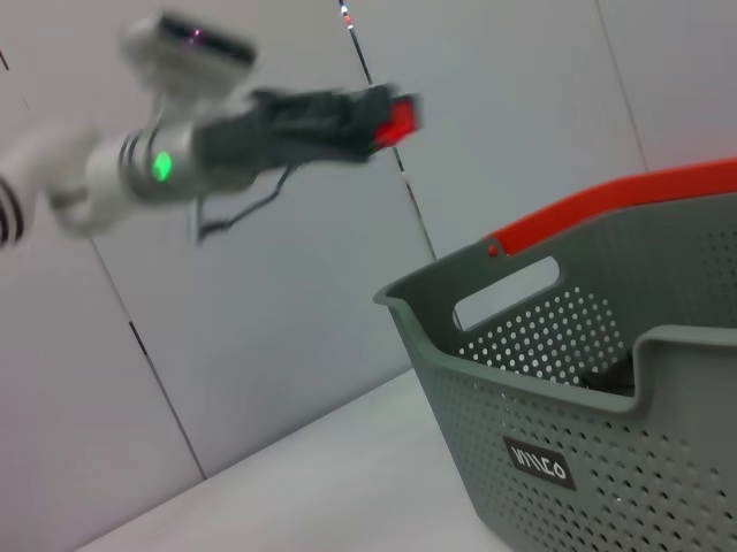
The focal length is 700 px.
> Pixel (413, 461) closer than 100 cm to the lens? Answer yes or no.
yes
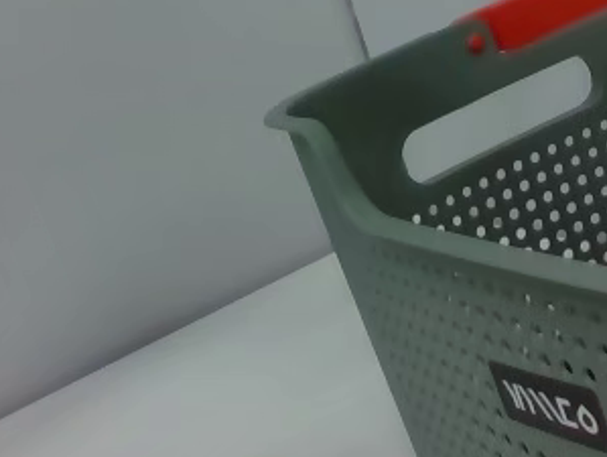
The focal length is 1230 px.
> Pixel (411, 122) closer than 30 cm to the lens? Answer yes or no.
no
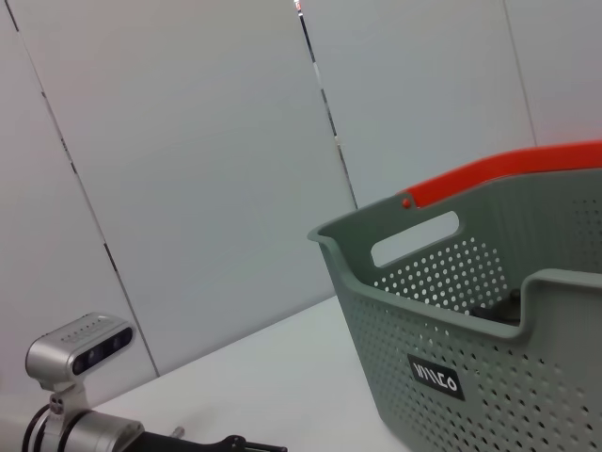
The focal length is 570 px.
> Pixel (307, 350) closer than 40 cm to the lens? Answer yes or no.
no
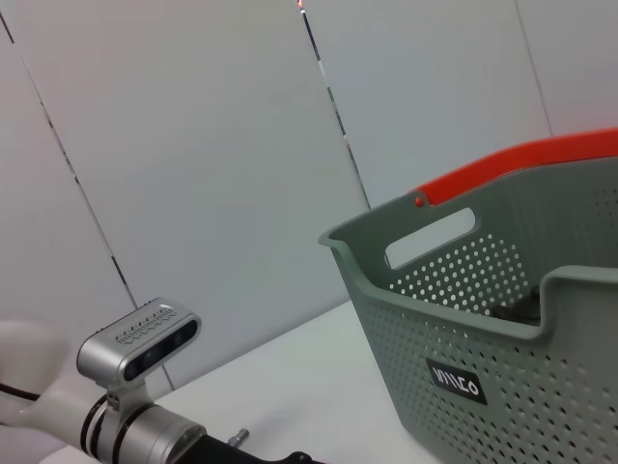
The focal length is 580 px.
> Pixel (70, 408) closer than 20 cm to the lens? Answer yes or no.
no
